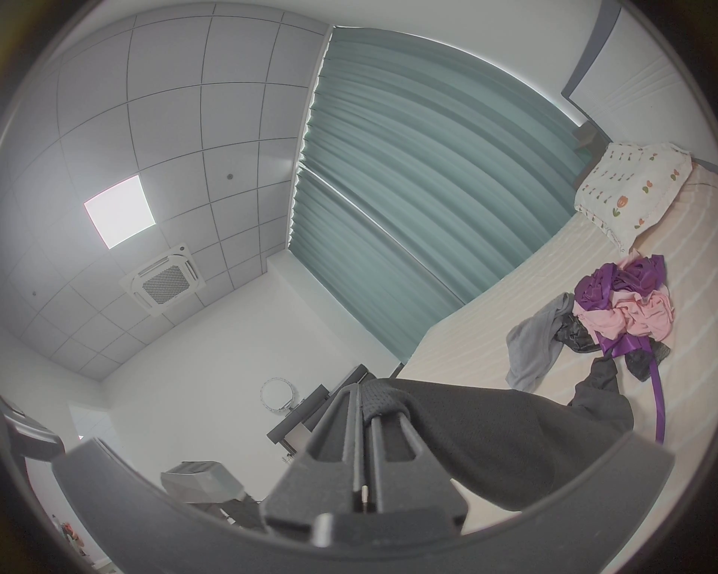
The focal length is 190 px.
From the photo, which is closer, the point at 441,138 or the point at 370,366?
the point at 441,138

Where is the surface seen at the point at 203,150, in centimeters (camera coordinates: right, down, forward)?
(-142.5, -125.2, 123.7)

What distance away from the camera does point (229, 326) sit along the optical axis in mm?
2757

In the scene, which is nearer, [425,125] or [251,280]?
[425,125]

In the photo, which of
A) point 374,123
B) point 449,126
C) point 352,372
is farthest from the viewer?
point 352,372

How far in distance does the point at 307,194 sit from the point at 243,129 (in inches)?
45.87

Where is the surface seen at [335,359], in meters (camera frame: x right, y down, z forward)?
(-0.369, 1.158, 3.000)

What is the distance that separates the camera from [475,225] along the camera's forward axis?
1.368m

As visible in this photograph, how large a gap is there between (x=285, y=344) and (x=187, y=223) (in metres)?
2.174

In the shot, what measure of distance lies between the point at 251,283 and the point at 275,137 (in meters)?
2.429

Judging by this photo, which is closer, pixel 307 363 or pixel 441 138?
pixel 441 138

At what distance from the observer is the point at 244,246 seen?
259.5cm

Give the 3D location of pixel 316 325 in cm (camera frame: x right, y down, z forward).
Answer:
(-68.0, 62.7, 310.0)

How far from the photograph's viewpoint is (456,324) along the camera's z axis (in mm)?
1276

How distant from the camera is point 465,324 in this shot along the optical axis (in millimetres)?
1139

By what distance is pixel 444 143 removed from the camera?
1182 mm

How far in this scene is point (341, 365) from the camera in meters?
2.976

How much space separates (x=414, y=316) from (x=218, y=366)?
115.29 inches

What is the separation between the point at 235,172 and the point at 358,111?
1.408 m

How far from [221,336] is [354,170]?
3039mm

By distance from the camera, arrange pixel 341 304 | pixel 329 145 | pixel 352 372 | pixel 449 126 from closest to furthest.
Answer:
pixel 449 126 < pixel 329 145 < pixel 352 372 < pixel 341 304

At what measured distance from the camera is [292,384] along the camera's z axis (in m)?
2.640

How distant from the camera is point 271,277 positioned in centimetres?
340.2
